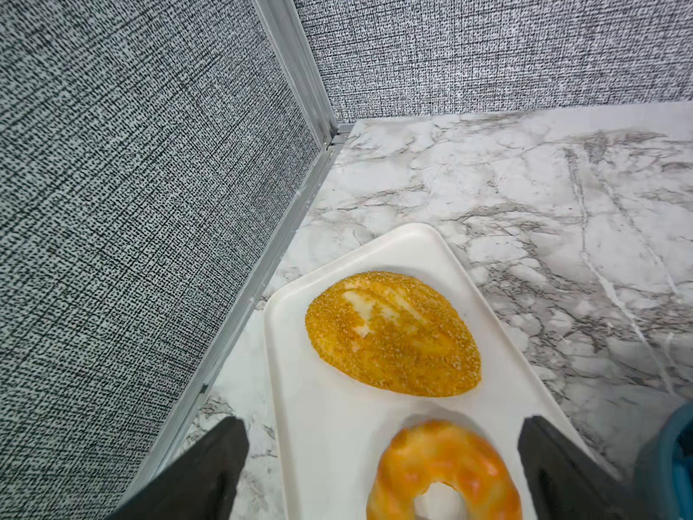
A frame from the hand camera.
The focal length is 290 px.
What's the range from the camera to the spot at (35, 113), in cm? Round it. 27 cm
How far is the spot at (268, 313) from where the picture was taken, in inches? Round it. 14 in
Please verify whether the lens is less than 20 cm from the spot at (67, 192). No
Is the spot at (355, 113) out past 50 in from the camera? No
